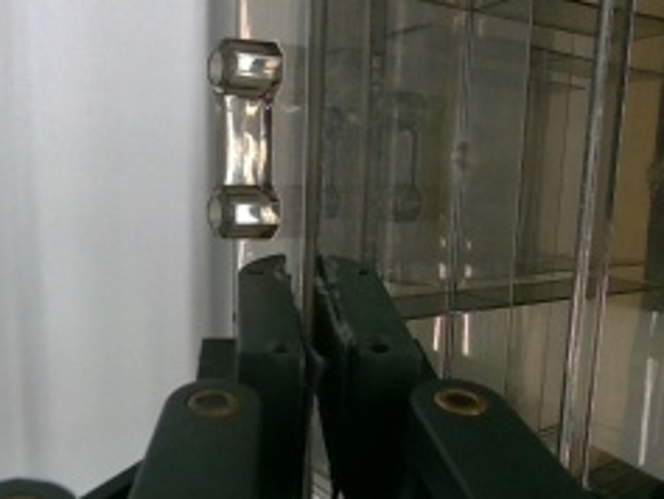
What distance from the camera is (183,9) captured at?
7.19 inches

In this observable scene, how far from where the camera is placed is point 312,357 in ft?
0.290

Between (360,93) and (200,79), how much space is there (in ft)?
0.163

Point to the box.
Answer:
(444,147)

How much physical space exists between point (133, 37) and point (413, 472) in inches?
5.90

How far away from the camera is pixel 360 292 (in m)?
0.095

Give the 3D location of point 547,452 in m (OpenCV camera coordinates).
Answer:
(0.022, 0.021, 0.065)

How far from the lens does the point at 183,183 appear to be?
0.188m

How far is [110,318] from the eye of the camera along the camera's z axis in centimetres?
17.7

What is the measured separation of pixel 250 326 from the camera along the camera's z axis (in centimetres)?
8.4

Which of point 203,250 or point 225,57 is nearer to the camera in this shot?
point 225,57

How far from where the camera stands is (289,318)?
0.088 metres

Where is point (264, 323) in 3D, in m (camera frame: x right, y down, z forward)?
(-0.010, 0.011, 0.086)

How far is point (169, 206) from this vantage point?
0.186 metres

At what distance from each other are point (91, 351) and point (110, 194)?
0.048 meters

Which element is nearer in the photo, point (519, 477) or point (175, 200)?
point (519, 477)

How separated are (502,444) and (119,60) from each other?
0.152 meters

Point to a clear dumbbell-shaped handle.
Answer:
(245, 141)

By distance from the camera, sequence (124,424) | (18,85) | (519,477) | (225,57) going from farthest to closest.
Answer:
(124,424), (18,85), (225,57), (519,477)
